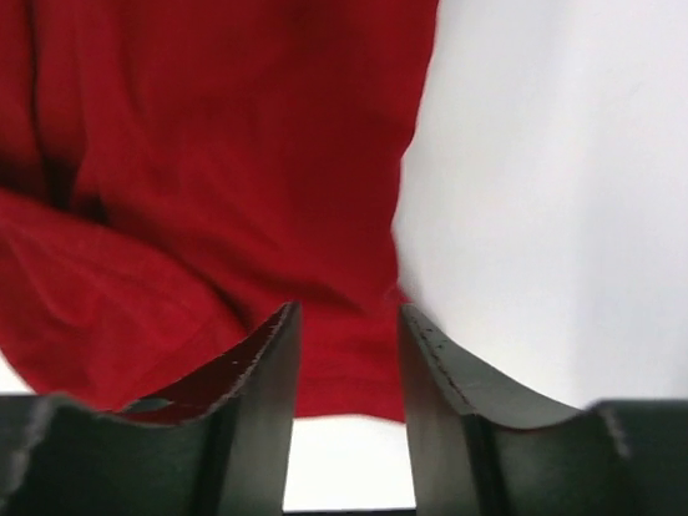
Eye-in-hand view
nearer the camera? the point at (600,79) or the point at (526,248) the point at (600,79)
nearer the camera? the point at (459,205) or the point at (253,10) the point at (253,10)
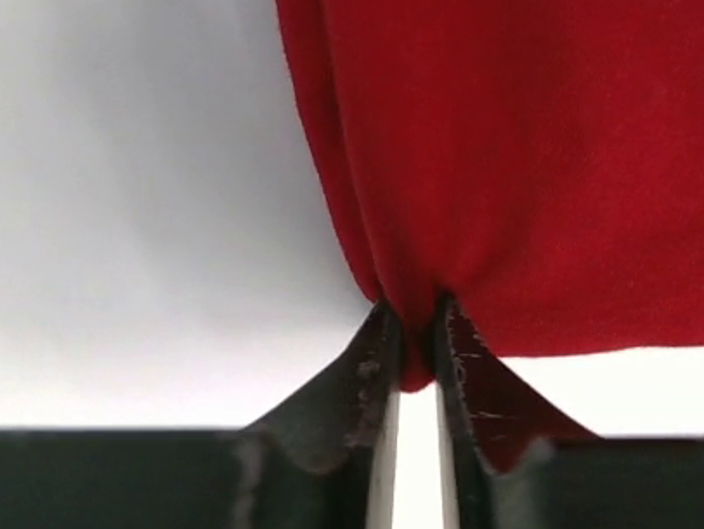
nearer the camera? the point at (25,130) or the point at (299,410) the point at (299,410)
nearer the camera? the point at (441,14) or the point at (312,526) the point at (312,526)
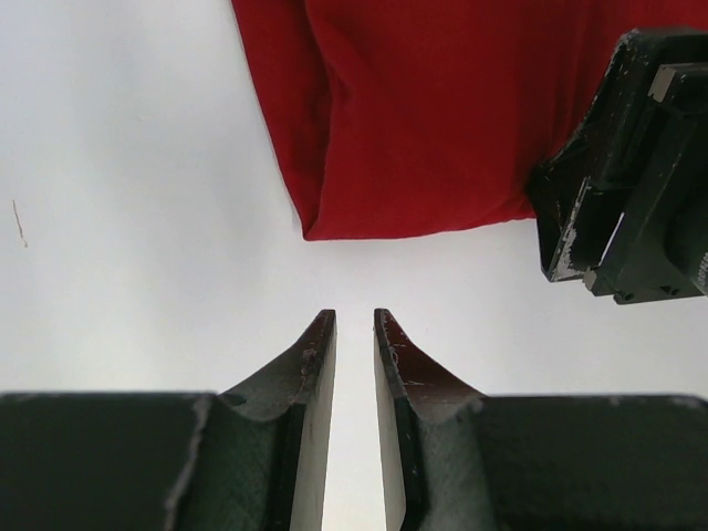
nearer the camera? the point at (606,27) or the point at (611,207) the point at (611,207)
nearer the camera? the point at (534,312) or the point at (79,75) the point at (79,75)
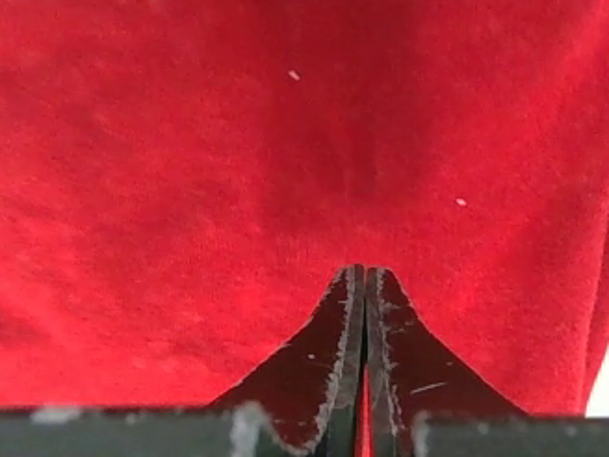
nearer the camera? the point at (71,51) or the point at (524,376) the point at (71,51)
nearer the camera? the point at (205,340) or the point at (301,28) the point at (301,28)
